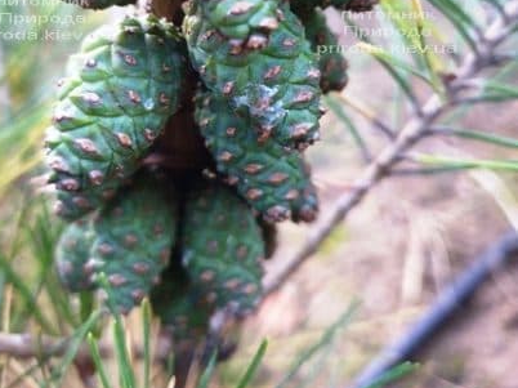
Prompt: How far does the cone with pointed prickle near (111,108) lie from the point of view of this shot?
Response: It's 27.8 cm away.

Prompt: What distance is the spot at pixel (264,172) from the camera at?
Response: Estimated at 29.1 cm.

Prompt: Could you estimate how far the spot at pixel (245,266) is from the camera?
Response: The depth is 32.2 cm.

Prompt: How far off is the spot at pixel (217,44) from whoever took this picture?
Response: That's 26.3 cm.

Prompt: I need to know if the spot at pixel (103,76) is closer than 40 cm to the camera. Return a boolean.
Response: True

